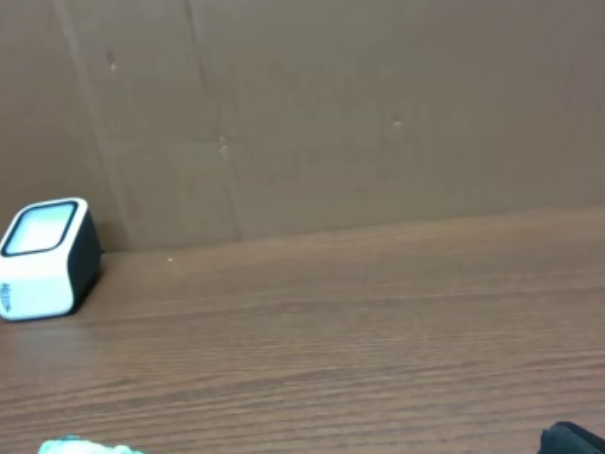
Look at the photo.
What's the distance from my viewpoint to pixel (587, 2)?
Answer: From the lens, pixel (587, 2) is about 52.7 cm away.
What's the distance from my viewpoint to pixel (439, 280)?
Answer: From the lens, pixel (439, 280) is about 50.1 cm away.
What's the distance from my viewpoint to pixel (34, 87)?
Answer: From the lens, pixel (34, 87) is about 62.2 cm away.
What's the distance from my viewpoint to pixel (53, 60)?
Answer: From the lens, pixel (53, 60) is about 60.5 cm away.
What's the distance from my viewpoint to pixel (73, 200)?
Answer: From the lens, pixel (73, 200) is about 61.3 cm away.
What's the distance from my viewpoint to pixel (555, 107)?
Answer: From the lens, pixel (555, 107) is about 56.6 cm away.
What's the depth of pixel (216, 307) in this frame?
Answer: Pixel (216, 307) is at a depth of 52.2 cm.
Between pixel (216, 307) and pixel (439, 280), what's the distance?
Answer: Straight-line distance, pixel (216, 307) to pixel (439, 280): 20.9 cm.
